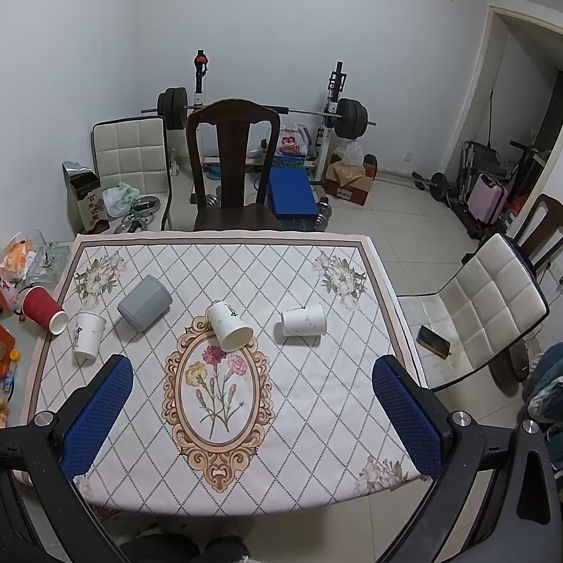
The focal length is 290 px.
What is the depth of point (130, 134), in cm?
125.3
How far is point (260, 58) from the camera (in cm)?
175.8
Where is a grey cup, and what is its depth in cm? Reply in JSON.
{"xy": [150, 300], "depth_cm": 58.3}
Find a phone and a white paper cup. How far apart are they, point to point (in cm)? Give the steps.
Phone: at (429, 339), depth ~ 96.3 cm
White paper cup: at (232, 333), depth ~ 55.2 cm
Gap in the image plane ~ 75.7 cm
Depth gap = 96.3 - 55.2 = 41.1 cm
Straight-line distance = sqrt(gap in the image plane**2 + depth gap**2) = sqrt(75.7**2 + 41.1**2) = 86.1 cm
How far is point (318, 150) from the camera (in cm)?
224.1
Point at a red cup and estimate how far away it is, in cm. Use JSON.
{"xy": [39, 306], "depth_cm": 53.7}
